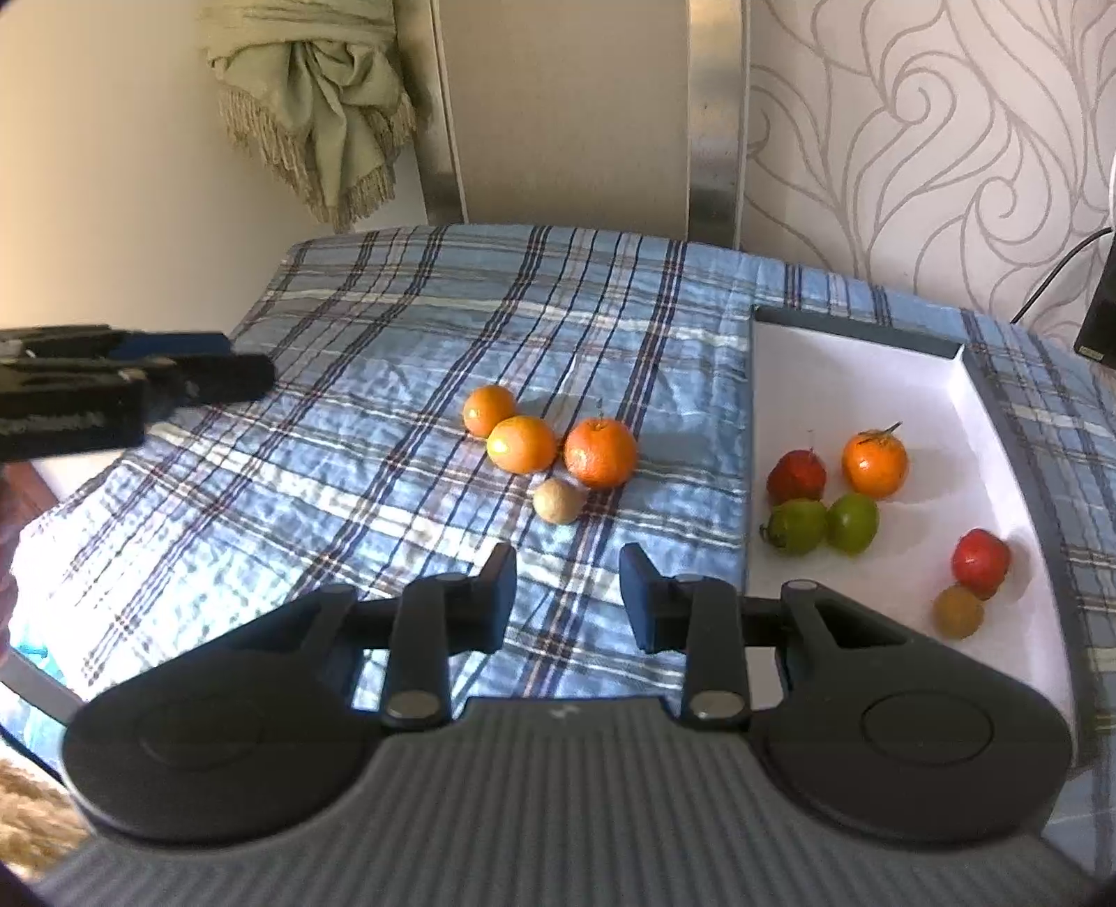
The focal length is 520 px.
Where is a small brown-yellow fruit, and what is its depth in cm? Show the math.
Pixel: (556, 499)
Edges: (534, 491), (579, 513)
Size in pixels = sqrt((579 - 534)^2 + (513 - 491)^2) = 50 px
Real size: about 2.5 cm
Depth = focal length * real size / size in pixels = 520 * 2.5 / 50 = 26.0 cm
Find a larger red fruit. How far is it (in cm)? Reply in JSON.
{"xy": [982, 559], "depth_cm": 18.0}
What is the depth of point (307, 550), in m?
0.250
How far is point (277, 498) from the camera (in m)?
0.281
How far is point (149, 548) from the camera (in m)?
0.242
